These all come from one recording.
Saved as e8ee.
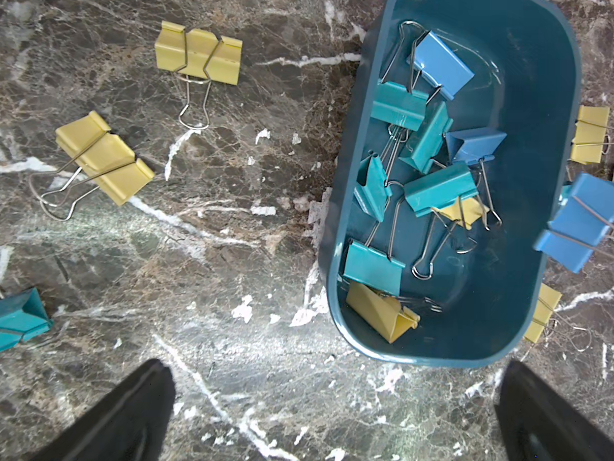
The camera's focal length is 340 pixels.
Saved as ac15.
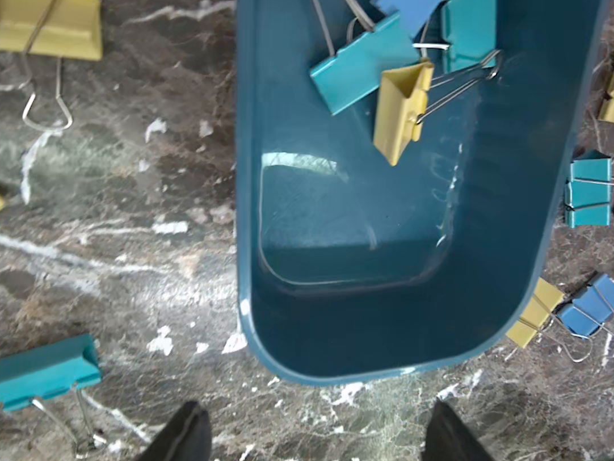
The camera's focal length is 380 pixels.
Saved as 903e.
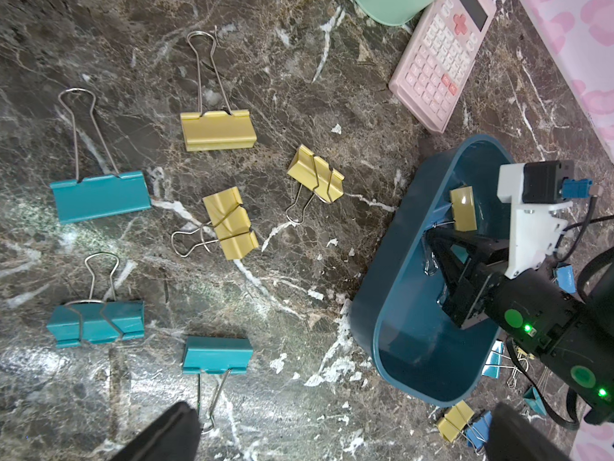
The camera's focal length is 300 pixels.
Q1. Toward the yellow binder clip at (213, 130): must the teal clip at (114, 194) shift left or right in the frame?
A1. right

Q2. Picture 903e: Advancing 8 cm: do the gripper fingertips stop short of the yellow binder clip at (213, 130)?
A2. yes

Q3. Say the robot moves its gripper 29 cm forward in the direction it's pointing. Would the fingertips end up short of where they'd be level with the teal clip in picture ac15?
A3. no

